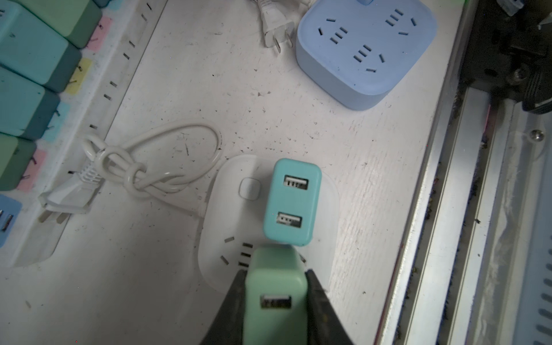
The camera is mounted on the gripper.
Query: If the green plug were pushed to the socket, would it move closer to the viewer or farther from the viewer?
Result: Farther
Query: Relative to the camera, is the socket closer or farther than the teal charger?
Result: Farther
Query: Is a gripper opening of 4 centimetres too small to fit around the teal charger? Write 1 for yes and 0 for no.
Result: 0
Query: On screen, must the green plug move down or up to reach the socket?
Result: Up
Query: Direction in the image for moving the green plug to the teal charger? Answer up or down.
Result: Up
